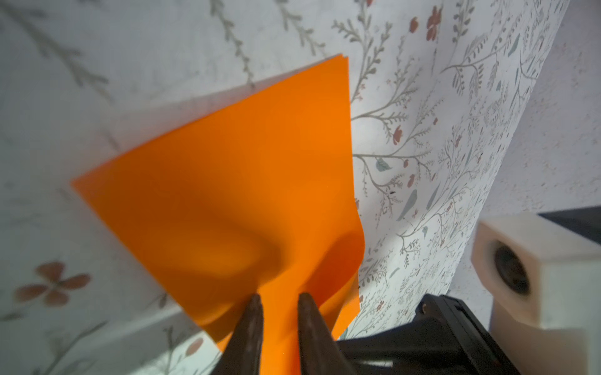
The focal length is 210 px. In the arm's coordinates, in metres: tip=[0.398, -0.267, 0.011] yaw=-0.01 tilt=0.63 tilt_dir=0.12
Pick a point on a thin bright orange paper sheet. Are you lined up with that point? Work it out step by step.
Thin bright orange paper sheet: pixel (226, 202)
Where the gripper would land if it went straight down: (269, 291)
Offset right in the picture: about -0.016 m
Offset up in the picture: about 0.050 m
Picture right, in the arm's axes = (cos(yaw), sin(yaw)) = (cos(-0.01), sin(-0.01)) = (1.000, -0.010)
Picture up, in the arm's axes = (-sin(yaw), cos(yaw)) = (0.010, 1.000)
Move = offset right * picture right + offset up * picture up = -0.016 * (1.000, -0.010) + 0.050 * (0.010, 1.000) = (-0.015, 0.050) m
Target = tip + move = (0.398, -0.267) + (-0.015, 0.050) = (0.383, -0.217) m
Length of the move = sqrt((-0.015)^2 + 0.050^2) = 0.052 m
Lined up (within 0.02 m)? 0.052 >= 0.02, so no
